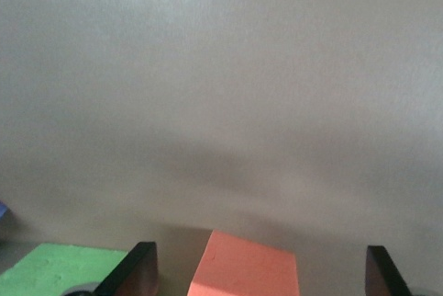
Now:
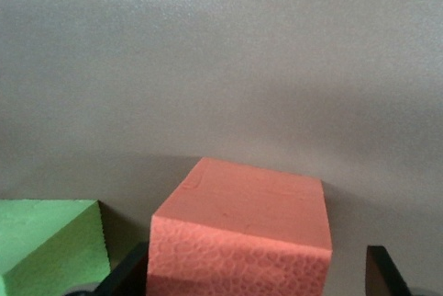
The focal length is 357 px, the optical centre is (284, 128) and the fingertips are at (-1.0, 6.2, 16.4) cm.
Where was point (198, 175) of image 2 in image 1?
[213, 248]
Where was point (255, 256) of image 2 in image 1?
out of view
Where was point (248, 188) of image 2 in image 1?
[247, 261]
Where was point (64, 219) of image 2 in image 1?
[108, 267]
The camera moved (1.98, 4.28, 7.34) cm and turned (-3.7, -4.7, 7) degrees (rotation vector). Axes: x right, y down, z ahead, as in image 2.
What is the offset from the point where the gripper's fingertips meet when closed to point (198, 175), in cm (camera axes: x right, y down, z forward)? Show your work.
In image 1: (213, 248)
Lens distortion: small
Without the rotation = (213, 248) rotated by (3.7, 4.7, -7) degrees = (257, 227)
Parallax in x = 257 - 198 = 59 px
Pixels from centre = 257 - 284 = -27 px
Depth = (focal length × move right - pixels from centre × move ahead) / parallax = (357 × 1.98 - (-27) × 7.34) / 59 = (706.86 - (-198.18)) / 59 = 905.04 / 59 = 15.3 cm
Right of the camera = (x - centre x) × depth / focal length = (198 - 284) × 15.3 / 357 = -3.7 cm
Down from the camera = (y - centre y) × depth / focal length = (175 - 128) × 15.3 / 357 = 2.0 cm
From the fingertips = (right, down, depth) - fingertips = (-3.7, 2.0, 15.3) - (-1.0, 6.2, 16.4) = (-2.7, -4.2, -1.1) cm
Between the fingers? no
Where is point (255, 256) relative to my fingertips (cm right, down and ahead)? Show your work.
In image 1: out of view, so can't triangulate
Estimated depth ≈ 11.6 cm
Right of the camera = (x - centre x) × depth / focal length = (255 - 284) × 11.6 / 357 = -0.9 cm
Down from the camera = (y - centre y) × depth / focal length = (256 - 128) × 11.6 / 357 = 4.2 cm
From the fingertips = (right, down, depth) - fingertips = (-0.9, 4.2, 11.6) - (-1.0, 6.2, 16.4) = (0.1, -2.0, -4.8) cm
Between the fingers? no
